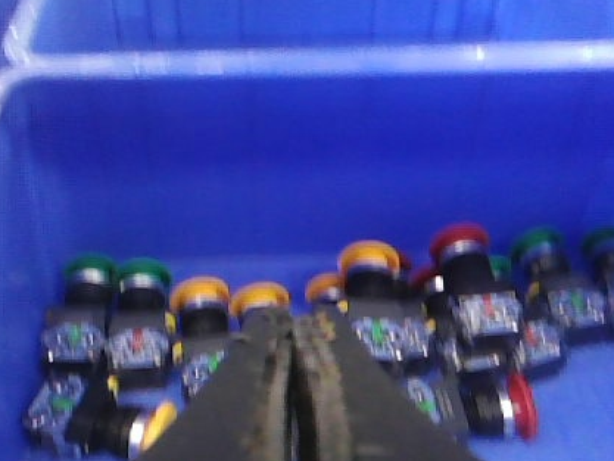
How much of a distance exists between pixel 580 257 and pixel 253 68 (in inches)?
10.72

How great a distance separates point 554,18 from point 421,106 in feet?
0.844

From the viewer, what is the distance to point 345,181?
0.467 metres

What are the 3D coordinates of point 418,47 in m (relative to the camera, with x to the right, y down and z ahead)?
(0.119, -0.195, 0.765)

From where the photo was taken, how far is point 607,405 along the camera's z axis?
1.453 feet

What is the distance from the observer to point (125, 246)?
0.485 metres

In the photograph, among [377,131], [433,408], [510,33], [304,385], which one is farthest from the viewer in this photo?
[510,33]

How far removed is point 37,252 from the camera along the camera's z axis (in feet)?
1.410

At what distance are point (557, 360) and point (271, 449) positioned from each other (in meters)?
0.388

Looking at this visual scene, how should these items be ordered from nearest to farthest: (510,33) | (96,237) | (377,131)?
(377,131), (96,237), (510,33)

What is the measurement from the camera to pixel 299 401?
12.3 centimetres

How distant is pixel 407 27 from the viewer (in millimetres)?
750

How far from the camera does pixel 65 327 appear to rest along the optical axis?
0.426m

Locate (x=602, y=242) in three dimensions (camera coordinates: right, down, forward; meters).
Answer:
(0.202, 0.008, 0.502)

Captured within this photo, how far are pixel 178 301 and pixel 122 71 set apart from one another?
0.144m

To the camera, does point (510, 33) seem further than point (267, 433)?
Yes

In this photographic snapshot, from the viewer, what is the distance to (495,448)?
420 millimetres

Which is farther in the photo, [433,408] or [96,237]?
[96,237]

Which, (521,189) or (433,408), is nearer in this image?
(433,408)

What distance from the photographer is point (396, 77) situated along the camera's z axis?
41.7cm

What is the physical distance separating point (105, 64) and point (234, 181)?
0.108 m

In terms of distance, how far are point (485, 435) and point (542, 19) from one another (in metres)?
0.391

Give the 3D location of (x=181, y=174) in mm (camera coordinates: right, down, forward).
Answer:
(-78, -35, 449)
